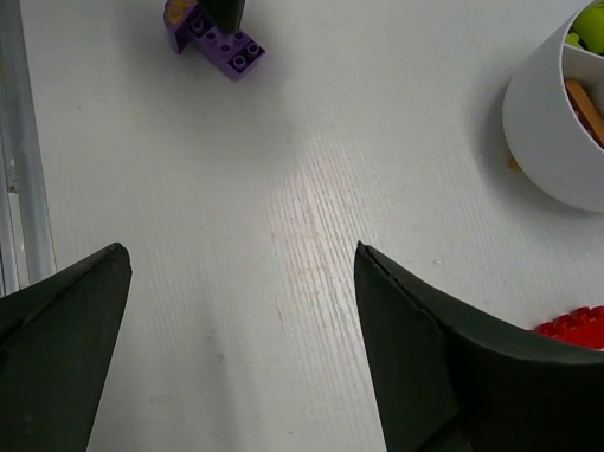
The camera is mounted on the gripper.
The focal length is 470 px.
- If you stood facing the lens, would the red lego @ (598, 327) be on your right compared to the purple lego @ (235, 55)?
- no
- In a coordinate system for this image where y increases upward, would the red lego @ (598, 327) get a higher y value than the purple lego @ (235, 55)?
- no
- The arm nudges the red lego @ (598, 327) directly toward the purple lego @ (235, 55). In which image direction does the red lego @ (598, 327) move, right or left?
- left
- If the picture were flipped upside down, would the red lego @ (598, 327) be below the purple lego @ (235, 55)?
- no
